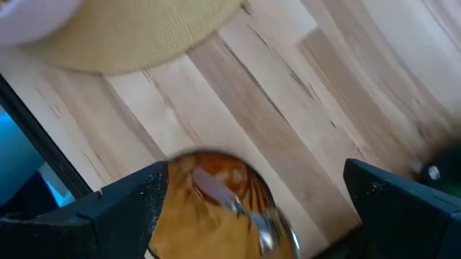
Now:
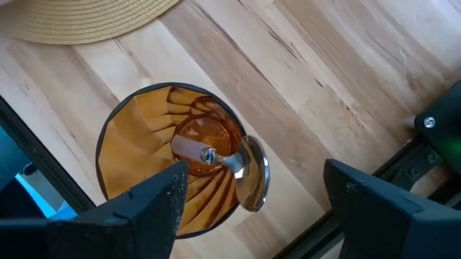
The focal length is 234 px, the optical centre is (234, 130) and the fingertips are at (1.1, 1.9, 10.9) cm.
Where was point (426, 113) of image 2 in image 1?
[431, 163]
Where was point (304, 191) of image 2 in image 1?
[311, 222]
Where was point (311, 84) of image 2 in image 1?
[325, 124]
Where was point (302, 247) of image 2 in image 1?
out of view
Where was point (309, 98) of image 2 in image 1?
[322, 137]
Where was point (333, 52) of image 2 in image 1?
[348, 96]
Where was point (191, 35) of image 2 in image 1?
[215, 71]
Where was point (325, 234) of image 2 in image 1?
out of view
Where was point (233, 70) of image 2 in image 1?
[253, 106]
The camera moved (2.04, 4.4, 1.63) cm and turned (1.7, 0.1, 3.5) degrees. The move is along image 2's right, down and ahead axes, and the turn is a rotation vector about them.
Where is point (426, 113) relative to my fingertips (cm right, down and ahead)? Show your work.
In image 1: (431, 163)
Lens distortion: small
With the camera's turn undone = (431, 163) rotated by (-1.7, -0.1, -3.5) degrees = (433, 158)
Parallax in y = 158 - 113 = 45 px
Pixels from centre = 158 - 130 = 28 px
Depth = (focal length * move down - pixels from centre * move ahead) / parallax = (234 * 4.4 - 28 * 1.63) / 45 = (1029.6 - 45.64) / 45 = 983.96 / 45 = 21.9 cm
Right of the camera = (x - centre x) * depth / focal length = (426 - 234) * 21.9 / 234 = 18.0 cm
Down from the camera = (y - centre y) * depth / focal length = (113 - 130) * 21.9 / 234 = -1.6 cm
From the fingertips = (right, down, depth) - fingertips = (18.0, -1.6, 21.9) - (1.1, 1.9, 10.9) = (16.9, -3.5, 11.0) cm
Between the fingers? no
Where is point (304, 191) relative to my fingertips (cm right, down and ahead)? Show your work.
In image 1: (311, 222)
Lens distortion: small
With the camera's turn undone = (311, 222) rotated by (-1.7, -0.1, -3.5) degrees = (317, 225)
Parallax in y = 225 - 191 = 34 px
Pixels from centre = 225 - 130 = 95 px
Depth = (focal length * move down - pixels from centre * move ahead) / parallax = (234 * 4.4 - 95 * 1.63) / 34 = (1029.6 - 154.85) / 34 = 874.75 / 34 = 25.7 cm
Right of the camera = (x - centre x) * depth / focal length = (304 - 234) * 25.7 / 234 = 7.7 cm
Down from the camera = (y - centre y) * depth / focal length = (191 - 130) * 25.7 / 234 = 6.7 cm
From the fingertips = (right, down, depth) - fingertips = (7.7, 6.7, 25.7) - (1.1, 1.9, 10.9) = (6.6, 4.8, 14.8) cm
Between the fingers? no
